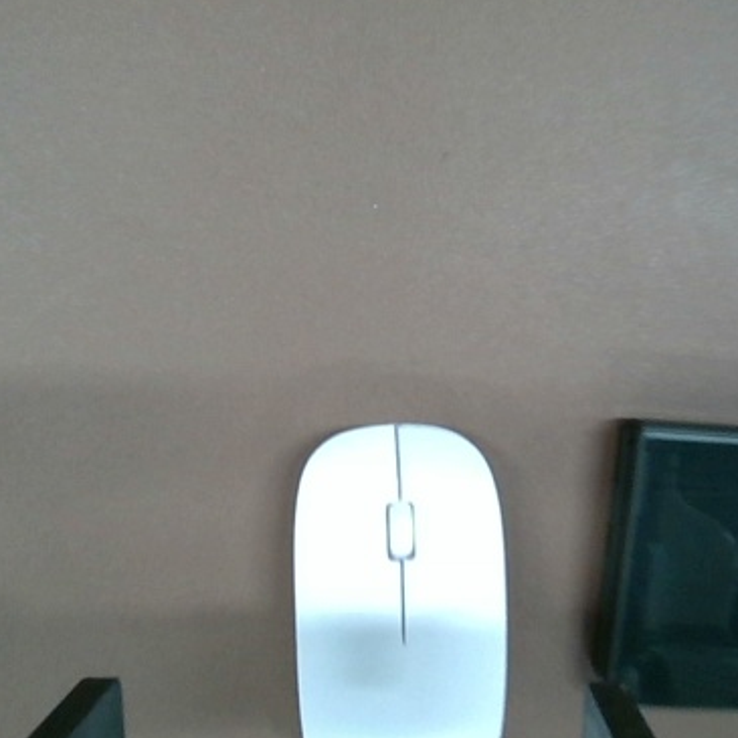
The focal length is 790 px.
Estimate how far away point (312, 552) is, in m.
0.200
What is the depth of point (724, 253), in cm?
22.0
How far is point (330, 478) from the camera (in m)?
0.199
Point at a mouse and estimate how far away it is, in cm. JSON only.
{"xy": [399, 520], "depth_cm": 20.0}
